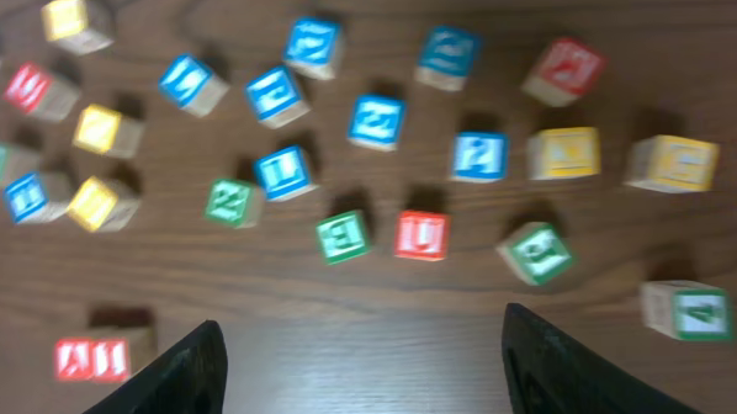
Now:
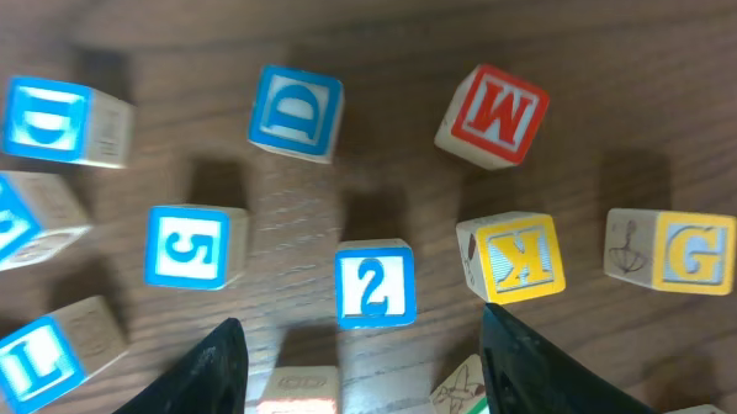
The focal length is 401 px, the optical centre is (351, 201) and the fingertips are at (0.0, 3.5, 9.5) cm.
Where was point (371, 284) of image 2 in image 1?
[478, 152]
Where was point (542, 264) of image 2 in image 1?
[585, 156]
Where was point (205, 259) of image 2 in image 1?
[388, 125]
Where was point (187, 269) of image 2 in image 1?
[374, 131]
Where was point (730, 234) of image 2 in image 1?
[711, 154]
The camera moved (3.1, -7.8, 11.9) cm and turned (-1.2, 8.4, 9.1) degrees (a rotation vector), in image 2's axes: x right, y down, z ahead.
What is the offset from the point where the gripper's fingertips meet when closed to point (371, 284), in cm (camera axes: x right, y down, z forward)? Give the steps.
In image 1: (478, 152)
Lens distortion: small
Corrected for the turn = (478, 152) rotated by (1.2, -8.4, -9.1) degrees = (407, 131)
Parallax in y = 131 - 284 = -153 px
Pixels from centre = 131 - 201 = -70 px
Depth = (focal length * move down - pixels from centre * move ahead) / parallax = (401 * (-7.8) - (-70) * 11.9) / (-153) = (-3127.8 - (-833)) / (-153) = -2294.8 / (-153) = 15.0 cm
Right of the camera = (x - centre x) * depth / focal length = (371 - 351) * 15.0 / 401 = 0.7 cm
Down from the camera = (y - centre y) * depth / focal length = (284 - 201) * 15.0 / 401 = 3.1 cm
Offset = (right, down, depth) - fingertips = (0.7, 3.1, 15.0) - (0.0, 3.5, 9.5) = (0.7, -0.4, 5.5) cm
Would closing now pinch that exact spot? no
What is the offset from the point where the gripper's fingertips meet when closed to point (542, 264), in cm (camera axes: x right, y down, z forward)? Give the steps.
In image 1: (585, 156)
Lens distortion: small
Corrected for the turn = (585, 156) rotated by (1.2, -8.4, -9.1) degrees = (503, 121)
Parallax in y = 121 - 264 = -143 px
Pixels from centre = 121 - 201 = -80 px
Depth = (focal length * move down - pixels from centre * move ahead) / parallax = (401 * (-7.8) - (-80) * 11.9) / (-143) = (-3127.8 - (-952)) / (-143) = -2175.8 / (-143) = 15.2 cm
Right of the camera = (x - centre x) * depth / focal length = (542 - 351) * 15.2 / 401 = 7.2 cm
Down from the camera = (y - centre y) * depth / focal length = (264 - 201) * 15.2 / 401 = 2.4 cm
Offset = (right, down, depth) - fingertips = (7.2, 2.4, 15.2) - (0.0, 3.5, 9.5) = (7.2, -1.1, 5.7) cm
Would closing now pinch that exact spot? no
